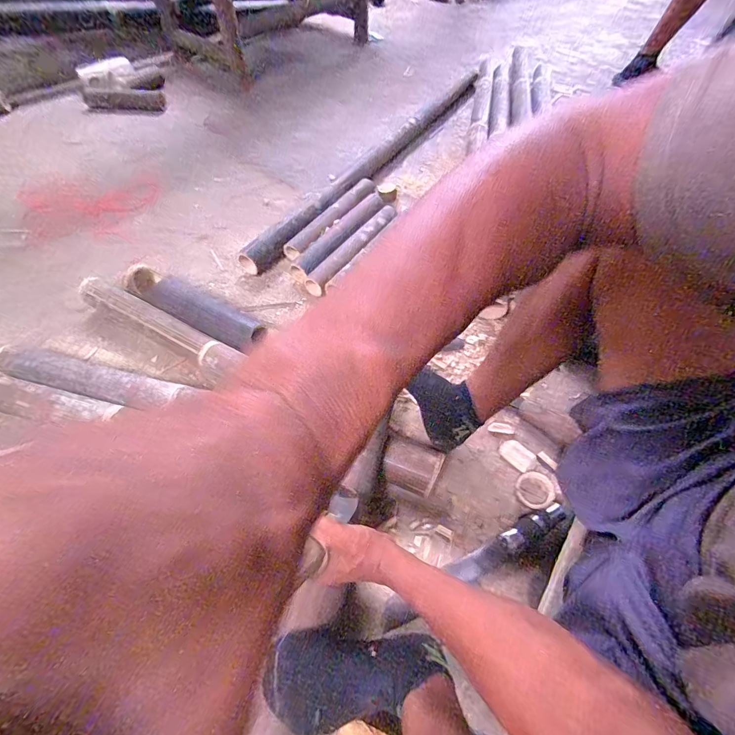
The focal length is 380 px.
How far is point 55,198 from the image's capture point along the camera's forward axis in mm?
1092

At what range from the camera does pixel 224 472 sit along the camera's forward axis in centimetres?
70.1

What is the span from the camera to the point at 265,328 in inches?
30.31

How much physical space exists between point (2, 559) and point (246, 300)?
0.622 metres

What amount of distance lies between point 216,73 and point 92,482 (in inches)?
70.04

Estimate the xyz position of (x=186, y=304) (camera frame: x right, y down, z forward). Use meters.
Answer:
(-0.394, -0.136, 0.818)

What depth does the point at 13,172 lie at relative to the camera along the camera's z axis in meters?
1.119

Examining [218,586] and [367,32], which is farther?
[367,32]

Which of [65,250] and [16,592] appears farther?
[65,250]

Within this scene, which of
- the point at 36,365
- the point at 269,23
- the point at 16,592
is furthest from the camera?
the point at 269,23

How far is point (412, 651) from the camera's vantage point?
45.9cm

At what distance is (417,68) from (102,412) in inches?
79.38

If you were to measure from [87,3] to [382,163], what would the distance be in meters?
1.315

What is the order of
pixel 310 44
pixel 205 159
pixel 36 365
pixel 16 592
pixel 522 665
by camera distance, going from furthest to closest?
pixel 310 44 → pixel 205 159 → pixel 36 365 → pixel 16 592 → pixel 522 665

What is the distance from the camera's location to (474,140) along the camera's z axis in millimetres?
1354

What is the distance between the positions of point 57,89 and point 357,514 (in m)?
1.913

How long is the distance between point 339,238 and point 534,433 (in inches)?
25.81

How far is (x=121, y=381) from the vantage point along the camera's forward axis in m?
0.689

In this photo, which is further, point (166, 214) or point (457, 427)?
point (166, 214)

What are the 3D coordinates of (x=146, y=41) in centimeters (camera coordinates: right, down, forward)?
(-89.6, -132.1, 152.5)

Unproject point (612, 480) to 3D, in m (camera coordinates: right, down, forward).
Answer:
(0.281, 0.129, 0.431)

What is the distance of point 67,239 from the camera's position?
1028 mm

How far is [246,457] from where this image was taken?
71.9cm
